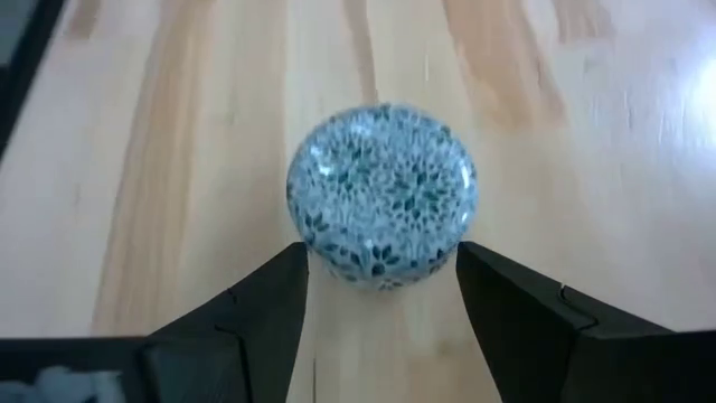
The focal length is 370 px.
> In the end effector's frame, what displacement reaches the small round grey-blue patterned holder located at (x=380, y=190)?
Left: 4 mm / up: 24 mm / back: 3 mm.
